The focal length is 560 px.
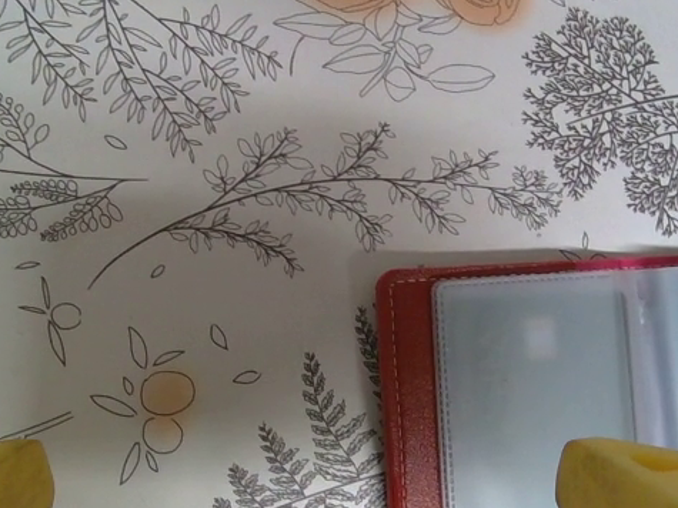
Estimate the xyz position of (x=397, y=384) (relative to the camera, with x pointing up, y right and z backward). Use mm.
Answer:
(-33, 15, -140)

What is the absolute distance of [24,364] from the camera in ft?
0.41

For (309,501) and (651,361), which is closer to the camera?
(309,501)

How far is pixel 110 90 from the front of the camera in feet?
0.45

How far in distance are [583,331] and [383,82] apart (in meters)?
0.09

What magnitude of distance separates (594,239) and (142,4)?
0.14 meters

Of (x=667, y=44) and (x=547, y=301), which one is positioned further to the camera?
(x=667, y=44)

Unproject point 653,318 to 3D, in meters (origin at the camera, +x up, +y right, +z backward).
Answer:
(-0.019, 0.092, -0.166)

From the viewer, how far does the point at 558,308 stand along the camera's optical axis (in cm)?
15.6

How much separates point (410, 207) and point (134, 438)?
92 millimetres

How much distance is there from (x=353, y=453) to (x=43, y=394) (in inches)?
3.03

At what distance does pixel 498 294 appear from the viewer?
0.481 feet

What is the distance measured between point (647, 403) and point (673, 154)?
76 mm

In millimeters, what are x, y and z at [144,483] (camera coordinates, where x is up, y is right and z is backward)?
(-55, -47, -130)

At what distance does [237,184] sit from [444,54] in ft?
0.23

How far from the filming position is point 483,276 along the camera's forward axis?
14.9cm

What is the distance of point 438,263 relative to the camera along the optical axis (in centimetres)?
15.4

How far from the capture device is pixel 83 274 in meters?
0.13

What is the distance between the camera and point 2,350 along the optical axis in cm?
12.6

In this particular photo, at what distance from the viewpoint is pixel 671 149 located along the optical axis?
0.18 meters

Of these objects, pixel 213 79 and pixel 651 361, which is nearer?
pixel 213 79
